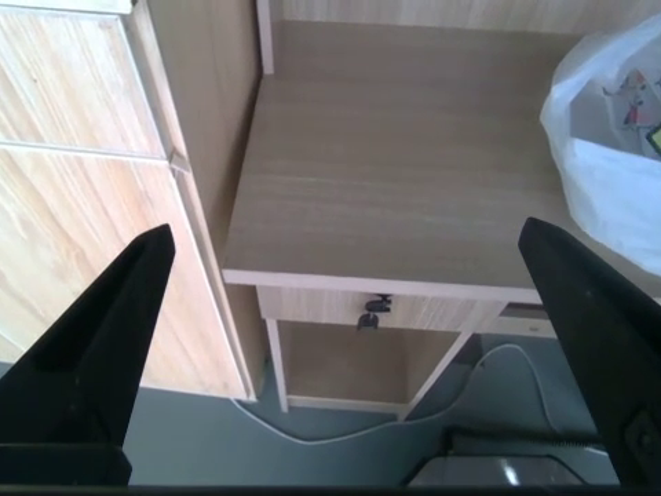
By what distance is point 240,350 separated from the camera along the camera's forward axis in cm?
79.4

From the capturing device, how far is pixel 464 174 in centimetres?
56.3

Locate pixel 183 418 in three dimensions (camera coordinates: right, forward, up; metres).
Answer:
(-0.344, 1.052, -0.402)

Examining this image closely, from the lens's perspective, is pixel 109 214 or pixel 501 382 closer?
pixel 109 214

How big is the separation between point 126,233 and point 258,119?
225mm

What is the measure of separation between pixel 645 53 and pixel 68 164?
0.708 meters

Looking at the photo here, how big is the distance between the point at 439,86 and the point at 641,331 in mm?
629

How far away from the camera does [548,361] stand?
3.896 feet

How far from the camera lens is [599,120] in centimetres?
61.8

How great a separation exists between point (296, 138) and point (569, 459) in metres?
0.988

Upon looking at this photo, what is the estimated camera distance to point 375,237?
49.7cm

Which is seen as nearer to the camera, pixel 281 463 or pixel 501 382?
pixel 281 463

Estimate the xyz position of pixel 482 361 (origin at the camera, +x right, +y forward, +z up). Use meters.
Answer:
(0.388, 1.178, -0.290)

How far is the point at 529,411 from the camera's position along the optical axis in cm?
111.4

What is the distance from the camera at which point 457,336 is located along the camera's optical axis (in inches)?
26.20

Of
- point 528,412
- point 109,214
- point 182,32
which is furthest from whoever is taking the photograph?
point 528,412

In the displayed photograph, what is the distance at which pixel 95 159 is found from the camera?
40.3 cm

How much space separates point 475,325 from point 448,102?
0.995ft

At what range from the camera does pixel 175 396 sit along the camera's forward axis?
1.077 metres

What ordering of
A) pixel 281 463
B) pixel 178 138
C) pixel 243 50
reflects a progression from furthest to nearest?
pixel 281 463
pixel 243 50
pixel 178 138

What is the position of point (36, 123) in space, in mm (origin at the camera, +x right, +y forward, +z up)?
(-250, 375, 106)

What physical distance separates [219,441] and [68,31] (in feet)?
3.098

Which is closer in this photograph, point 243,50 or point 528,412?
point 243,50
